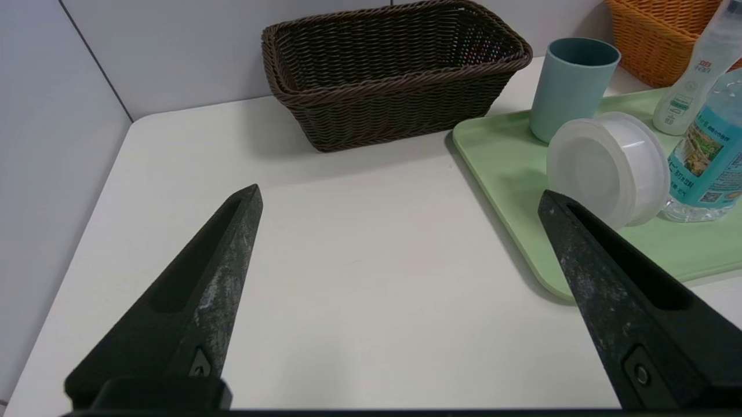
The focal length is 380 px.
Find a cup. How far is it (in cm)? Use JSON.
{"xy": [570, 94], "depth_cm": 39.3}
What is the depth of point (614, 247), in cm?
9.4
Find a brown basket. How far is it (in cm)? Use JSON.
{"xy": [372, 84], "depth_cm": 37.6}
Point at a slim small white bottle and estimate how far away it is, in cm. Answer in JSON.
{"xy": [717, 50], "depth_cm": 37.8}
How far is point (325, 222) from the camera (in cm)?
38.6
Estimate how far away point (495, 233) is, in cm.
36.4
